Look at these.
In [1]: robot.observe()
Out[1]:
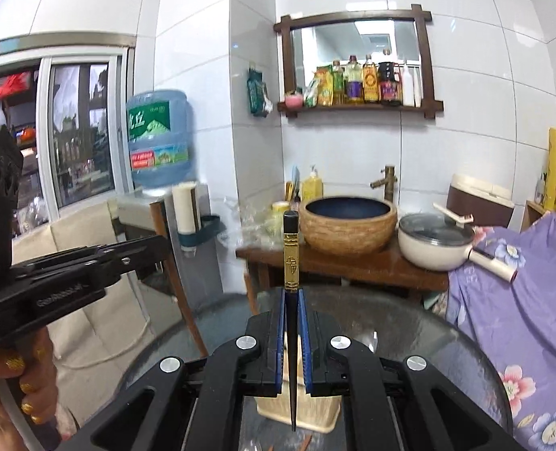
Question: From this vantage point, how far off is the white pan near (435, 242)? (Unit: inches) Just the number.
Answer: 25.1

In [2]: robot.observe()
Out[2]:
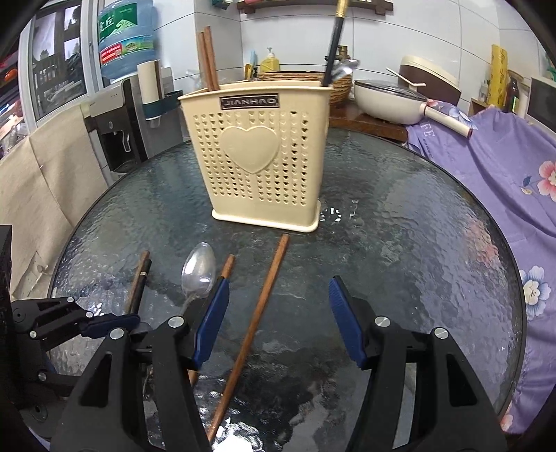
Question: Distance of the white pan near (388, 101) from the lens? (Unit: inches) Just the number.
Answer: 21.0

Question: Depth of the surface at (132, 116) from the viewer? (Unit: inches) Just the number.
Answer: 23.4

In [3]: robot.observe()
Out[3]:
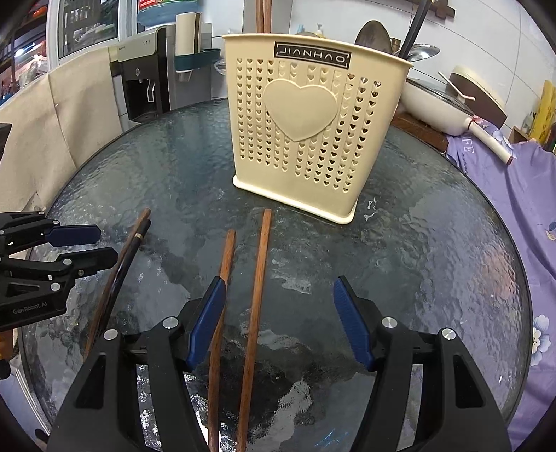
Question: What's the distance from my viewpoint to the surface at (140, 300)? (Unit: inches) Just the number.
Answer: 5.4

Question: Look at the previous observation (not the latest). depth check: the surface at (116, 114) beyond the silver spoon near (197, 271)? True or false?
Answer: True.

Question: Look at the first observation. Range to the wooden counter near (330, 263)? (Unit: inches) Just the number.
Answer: 32.5

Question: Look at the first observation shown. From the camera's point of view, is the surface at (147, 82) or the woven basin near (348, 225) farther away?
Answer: surface at (147, 82)

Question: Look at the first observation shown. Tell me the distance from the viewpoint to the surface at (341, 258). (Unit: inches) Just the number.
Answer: 33.2

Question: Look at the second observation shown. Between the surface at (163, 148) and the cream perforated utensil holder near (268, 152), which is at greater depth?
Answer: surface at (163, 148)

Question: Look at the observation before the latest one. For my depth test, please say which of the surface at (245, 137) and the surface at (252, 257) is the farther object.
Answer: surface at (252, 257)

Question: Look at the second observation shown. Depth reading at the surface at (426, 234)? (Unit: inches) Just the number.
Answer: 9.2

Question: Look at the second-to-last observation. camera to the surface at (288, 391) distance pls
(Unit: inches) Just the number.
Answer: 4.8

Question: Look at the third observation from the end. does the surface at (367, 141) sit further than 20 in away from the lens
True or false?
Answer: True.

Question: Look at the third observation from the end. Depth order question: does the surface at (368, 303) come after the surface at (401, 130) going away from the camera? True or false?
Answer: False.

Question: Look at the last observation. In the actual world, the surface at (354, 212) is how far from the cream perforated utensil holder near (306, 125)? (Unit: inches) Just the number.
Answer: 4.3

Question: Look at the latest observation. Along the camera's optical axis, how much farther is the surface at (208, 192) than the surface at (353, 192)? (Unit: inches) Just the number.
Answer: 1.8

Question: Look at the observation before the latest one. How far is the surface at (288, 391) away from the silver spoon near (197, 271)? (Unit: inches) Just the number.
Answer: 5.1

